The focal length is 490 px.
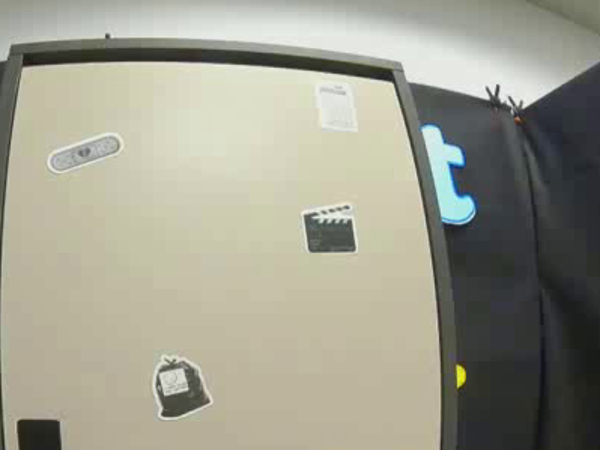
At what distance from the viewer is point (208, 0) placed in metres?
1.189

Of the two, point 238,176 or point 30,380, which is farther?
point 238,176

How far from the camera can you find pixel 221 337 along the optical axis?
0.354 m

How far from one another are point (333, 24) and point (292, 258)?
111.4 cm

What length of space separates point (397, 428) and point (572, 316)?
0.860 m

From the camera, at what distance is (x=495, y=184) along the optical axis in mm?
1175

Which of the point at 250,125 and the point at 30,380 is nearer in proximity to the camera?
the point at 30,380

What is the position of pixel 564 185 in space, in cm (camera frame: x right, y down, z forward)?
(66.8, -14.0, 111.2)

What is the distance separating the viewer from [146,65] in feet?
1.384

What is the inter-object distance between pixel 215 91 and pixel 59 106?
0.139 meters

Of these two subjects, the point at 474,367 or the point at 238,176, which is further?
the point at 474,367

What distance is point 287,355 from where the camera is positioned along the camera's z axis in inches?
14.32

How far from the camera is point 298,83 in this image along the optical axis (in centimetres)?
46.0

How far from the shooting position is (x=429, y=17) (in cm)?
142.1

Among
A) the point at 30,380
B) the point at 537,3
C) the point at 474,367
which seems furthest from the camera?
the point at 537,3

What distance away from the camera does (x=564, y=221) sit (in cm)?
109.8

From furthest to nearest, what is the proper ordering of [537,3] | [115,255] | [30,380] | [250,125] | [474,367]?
[537,3] > [474,367] > [250,125] > [115,255] > [30,380]

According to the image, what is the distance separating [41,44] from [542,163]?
3.896 feet

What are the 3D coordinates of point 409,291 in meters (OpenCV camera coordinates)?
(0.096, 0.061, 0.415)

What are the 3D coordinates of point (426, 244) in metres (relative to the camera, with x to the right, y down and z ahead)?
(0.115, 0.017, 0.437)

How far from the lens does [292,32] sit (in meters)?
1.220

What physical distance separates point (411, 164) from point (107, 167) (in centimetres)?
27.4

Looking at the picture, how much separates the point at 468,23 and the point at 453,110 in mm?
536
